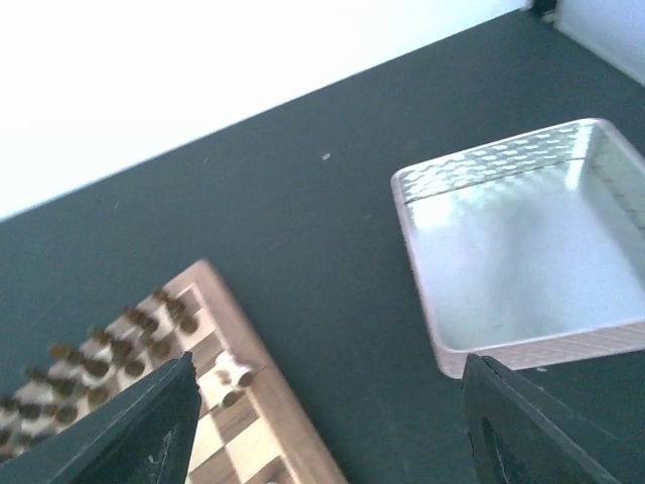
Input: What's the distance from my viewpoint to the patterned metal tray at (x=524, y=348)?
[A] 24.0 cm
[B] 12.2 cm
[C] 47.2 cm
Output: A
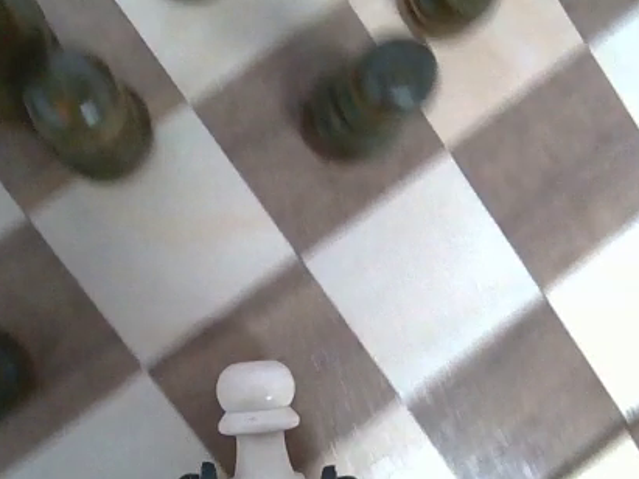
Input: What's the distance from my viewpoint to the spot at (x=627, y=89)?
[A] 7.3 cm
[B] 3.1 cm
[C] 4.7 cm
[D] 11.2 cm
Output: D
